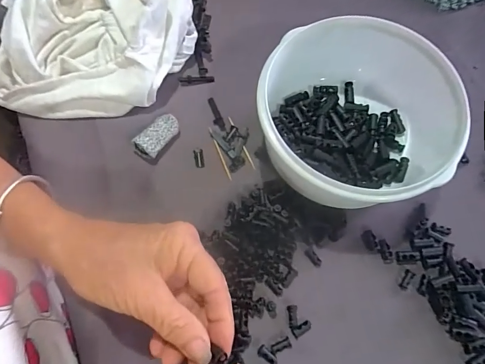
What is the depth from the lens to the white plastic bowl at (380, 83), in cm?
29.8
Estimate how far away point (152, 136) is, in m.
0.32
